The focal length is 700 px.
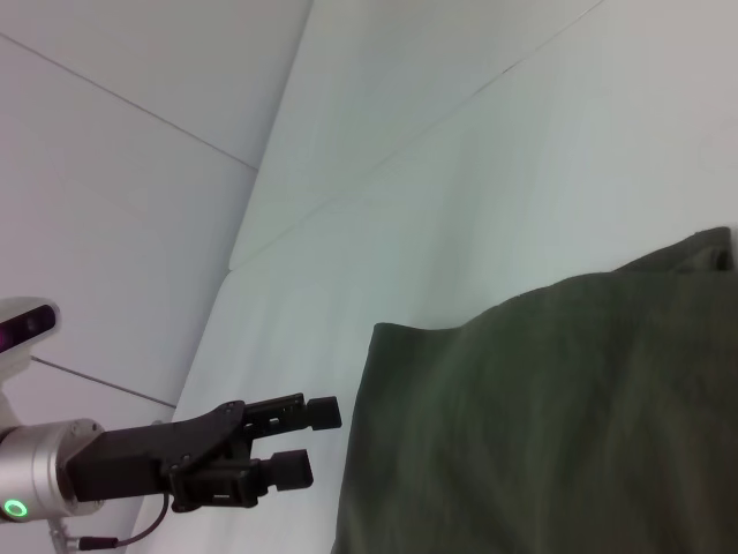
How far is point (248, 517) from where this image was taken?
603mm

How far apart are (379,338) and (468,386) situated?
101mm

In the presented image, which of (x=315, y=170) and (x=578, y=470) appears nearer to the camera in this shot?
(x=578, y=470)

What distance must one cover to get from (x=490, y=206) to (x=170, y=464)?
0.847 ft

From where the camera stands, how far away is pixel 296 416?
0.46m

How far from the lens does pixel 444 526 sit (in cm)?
30.4

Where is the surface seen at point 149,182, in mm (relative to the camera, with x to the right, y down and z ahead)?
(-323, -140, 1005)

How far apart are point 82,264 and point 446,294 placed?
634mm

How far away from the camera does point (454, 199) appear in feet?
1.70

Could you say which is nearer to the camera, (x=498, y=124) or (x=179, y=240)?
(x=498, y=124)

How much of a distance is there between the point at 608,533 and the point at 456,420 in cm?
9.3

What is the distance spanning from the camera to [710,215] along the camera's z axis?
12.26 inches

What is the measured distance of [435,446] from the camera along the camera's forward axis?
1.072 ft

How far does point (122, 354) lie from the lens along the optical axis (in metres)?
0.94

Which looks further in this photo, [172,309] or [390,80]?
[172,309]

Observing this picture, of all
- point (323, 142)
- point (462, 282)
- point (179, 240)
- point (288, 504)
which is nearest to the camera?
point (462, 282)

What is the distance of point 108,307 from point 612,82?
2.428 ft

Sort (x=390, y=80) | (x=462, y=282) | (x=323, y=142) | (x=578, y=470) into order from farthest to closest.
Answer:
1. (x=323, y=142)
2. (x=390, y=80)
3. (x=462, y=282)
4. (x=578, y=470)

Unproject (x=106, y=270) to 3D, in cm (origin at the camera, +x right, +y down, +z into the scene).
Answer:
(-36.2, -1.3, 94.8)

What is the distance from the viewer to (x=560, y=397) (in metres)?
0.28

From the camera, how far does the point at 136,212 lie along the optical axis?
986 mm

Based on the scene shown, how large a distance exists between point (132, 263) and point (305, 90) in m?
0.35

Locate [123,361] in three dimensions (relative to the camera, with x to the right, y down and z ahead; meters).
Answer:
(-0.335, 0.108, 0.938)
